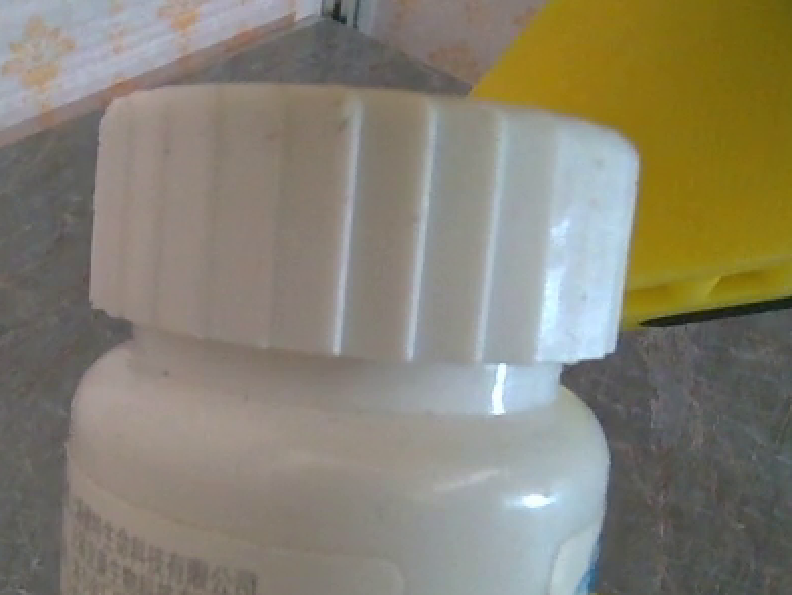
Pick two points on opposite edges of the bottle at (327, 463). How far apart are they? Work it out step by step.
Physical span ≈ 4.4 cm
Opposite edges: (70, 437), (605, 492)
Span in pixels = √((605 − 70)² + (492 − 437)²) = 538 px
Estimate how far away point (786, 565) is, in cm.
35.9
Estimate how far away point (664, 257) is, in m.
0.09
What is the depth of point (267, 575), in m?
0.05
